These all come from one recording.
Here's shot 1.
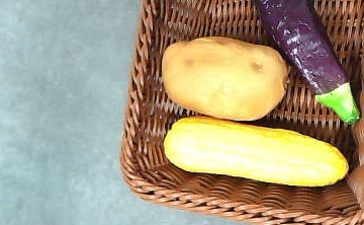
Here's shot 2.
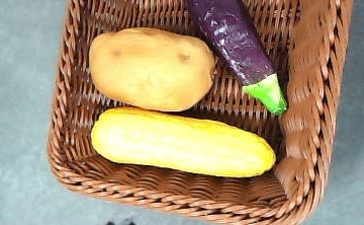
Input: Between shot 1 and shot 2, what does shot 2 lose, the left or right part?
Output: left
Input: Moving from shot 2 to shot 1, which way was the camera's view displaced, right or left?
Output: left
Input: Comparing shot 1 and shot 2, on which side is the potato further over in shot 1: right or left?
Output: right
